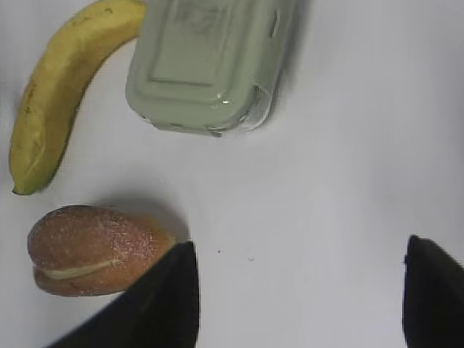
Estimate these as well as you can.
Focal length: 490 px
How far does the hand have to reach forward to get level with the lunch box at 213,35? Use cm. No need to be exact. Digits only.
23
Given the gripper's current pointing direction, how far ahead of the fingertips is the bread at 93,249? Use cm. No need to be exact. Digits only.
17
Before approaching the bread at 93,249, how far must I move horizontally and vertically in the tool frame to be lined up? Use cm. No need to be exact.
left: 13, down: 10
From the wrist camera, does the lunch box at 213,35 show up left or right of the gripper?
left
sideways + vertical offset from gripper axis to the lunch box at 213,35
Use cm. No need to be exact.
left: 5, up: 2
